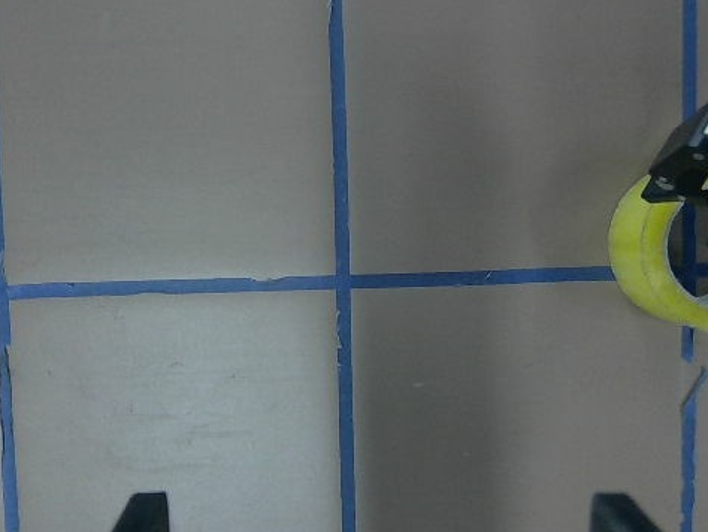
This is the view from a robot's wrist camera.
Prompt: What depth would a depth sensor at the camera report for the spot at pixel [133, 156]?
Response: 18.6 inches from the camera.

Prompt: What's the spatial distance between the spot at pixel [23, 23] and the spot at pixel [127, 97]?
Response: Close to 3.4 inches.

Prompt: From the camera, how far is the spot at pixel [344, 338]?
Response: Close to 19.1 inches.

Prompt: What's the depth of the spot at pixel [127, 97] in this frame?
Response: It's 18.5 inches away.

